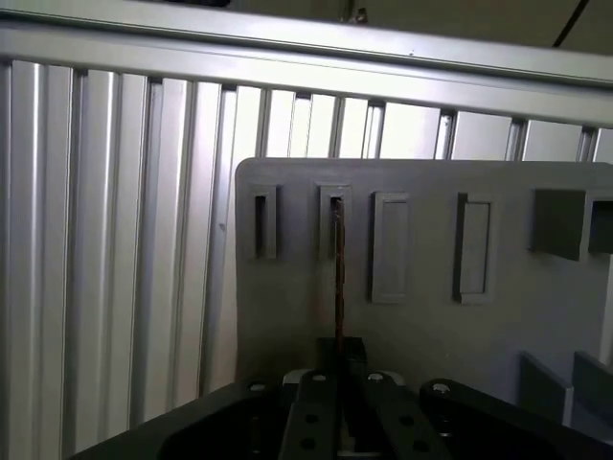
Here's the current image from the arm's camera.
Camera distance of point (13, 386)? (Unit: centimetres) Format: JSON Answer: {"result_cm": 22.0}
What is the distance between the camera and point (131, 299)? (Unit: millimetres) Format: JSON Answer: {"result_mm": 214}
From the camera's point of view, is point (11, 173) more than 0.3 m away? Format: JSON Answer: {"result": false}
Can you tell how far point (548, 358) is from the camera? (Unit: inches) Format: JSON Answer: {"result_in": 8.4}
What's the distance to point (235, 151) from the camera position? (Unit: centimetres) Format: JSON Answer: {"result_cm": 20.4}
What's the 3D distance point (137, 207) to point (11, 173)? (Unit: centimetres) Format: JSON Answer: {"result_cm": 7.0}
